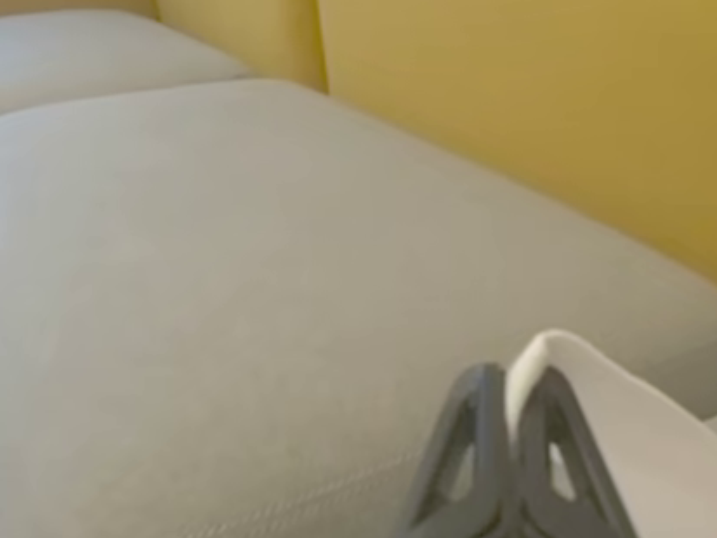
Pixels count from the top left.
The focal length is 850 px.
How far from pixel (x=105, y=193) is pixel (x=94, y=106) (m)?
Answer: approximately 0.426 m
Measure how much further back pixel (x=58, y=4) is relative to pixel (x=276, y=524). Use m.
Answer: approximately 2.018 m
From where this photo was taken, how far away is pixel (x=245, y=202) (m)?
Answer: approximately 0.864 m
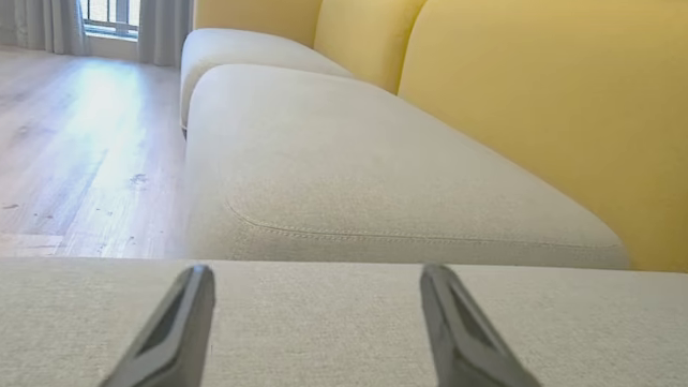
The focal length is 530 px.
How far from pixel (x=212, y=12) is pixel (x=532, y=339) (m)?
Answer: approximately 2.605 m
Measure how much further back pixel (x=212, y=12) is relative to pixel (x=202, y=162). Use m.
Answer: approximately 1.837 m
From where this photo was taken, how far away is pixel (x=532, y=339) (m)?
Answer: approximately 0.321 m
